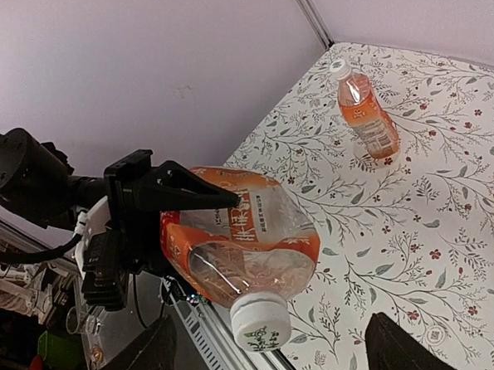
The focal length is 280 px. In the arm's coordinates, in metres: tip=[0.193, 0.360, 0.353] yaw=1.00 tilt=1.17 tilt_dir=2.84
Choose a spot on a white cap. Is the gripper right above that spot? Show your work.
White cap: at (261, 324)
Spot straight below the gripper: (403, 346)
Offset right in the picture ~ -0.020 m
Offset up in the picture ~ 0.007 m
Picture right, in the arm's axes = (cos(yaw), sin(yaw)) = (cos(1.00), sin(1.00)) = (0.540, 0.841)
Picture up, in the arm's axes = (-sin(yaw), cos(yaw)) = (-0.841, 0.540)
Move = offset right * picture right + offset up * picture up = -0.020 * (0.540, 0.841) + 0.007 * (-0.841, 0.540) = (-0.017, -0.013) m
Goal = tip + move = (0.193, 0.360) + (-0.017, -0.013) = (0.176, 0.347) m
Length of the move = sqrt((-0.017)**2 + (-0.013)**2) = 0.021 m
Lined up (within 0.02 m)? 0.021 >= 0.02, so no
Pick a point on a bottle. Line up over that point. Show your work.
Bottle: at (362, 111)
Spot straight below the gripper: (403, 346)
Offset right in the picture ~ 0.045 m (measured in the arm's xy plane; from this camera angle, the point appears left of the landing spot)
Offset up in the picture ~ 0.321 m
Picture right, in the arm's axes = (cos(yaw), sin(yaw)) = (cos(1.00), sin(1.00)) = (0.540, 0.841)
Picture up, in the arm's axes = (-sin(yaw), cos(yaw)) = (-0.841, 0.540)
Move = offset right * picture right + offset up * picture up = 0.045 * (0.540, 0.841) + 0.321 * (-0.841, 0.540) = (-0.246, 0.211) m
Goal = tip + move = (0.193, 0.360) + (-0.246, 0.211) = (-0.053, 0.571) m
Length of the move = sqrt((-0.246)**2 + 0.211**2) = 0.324 m
Lined up before the move (within 0.02 m)? 0.324 >= 0.02, so no
